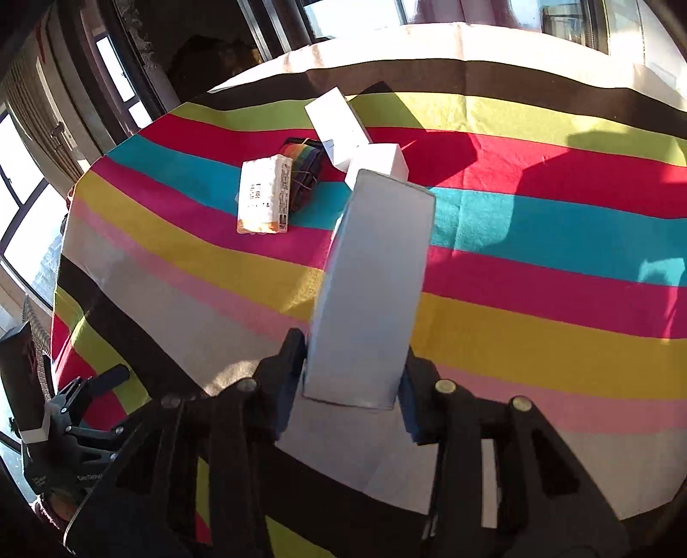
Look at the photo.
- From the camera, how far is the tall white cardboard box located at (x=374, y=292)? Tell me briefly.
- The camera is 103mm from the tall white cardboard box located at (x=374, y=292).
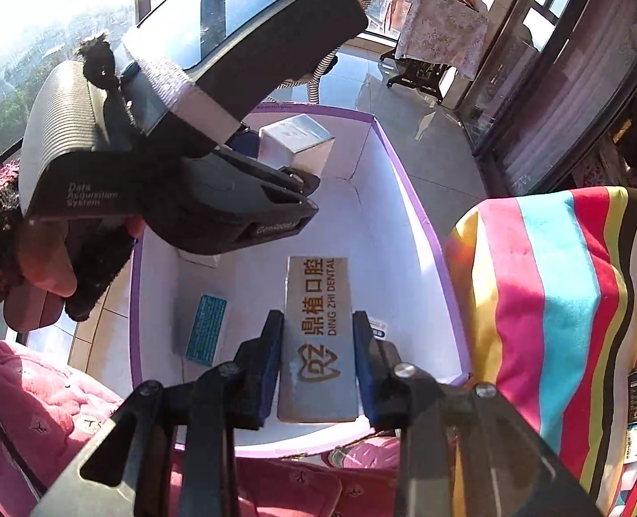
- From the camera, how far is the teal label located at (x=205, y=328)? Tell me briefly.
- The camera is 240mm from the teal label located at (x=205, y=328).
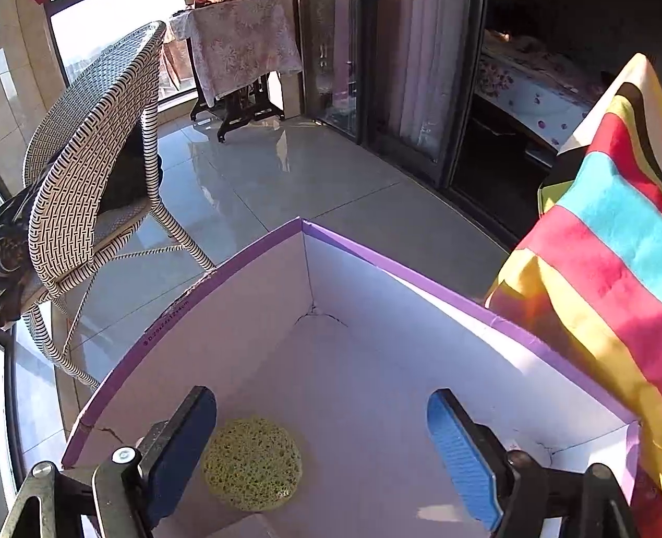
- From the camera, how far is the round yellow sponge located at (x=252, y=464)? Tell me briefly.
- The camera is 209mm from the round yellow sponge located at (x=252, y=464).
